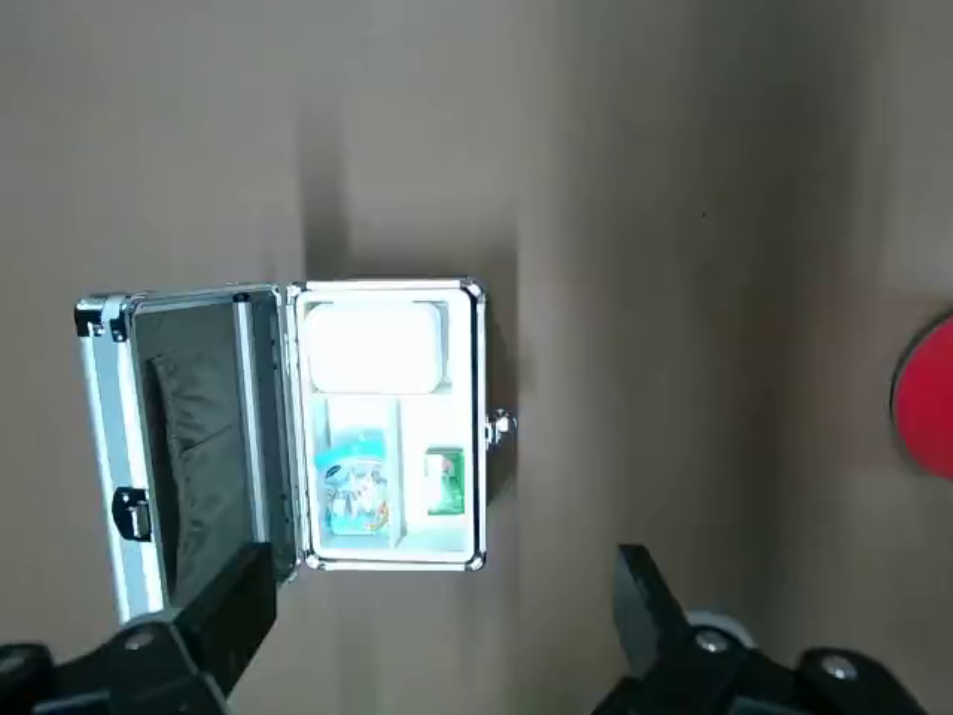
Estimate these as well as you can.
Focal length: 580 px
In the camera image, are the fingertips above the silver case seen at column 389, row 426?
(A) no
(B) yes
A
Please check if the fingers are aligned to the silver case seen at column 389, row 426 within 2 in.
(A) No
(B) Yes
A
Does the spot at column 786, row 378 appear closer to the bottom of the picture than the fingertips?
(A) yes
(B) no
B
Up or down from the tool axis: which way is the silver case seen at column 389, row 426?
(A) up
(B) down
B
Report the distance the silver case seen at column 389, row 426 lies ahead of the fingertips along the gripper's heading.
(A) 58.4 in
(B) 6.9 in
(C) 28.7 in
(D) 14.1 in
D
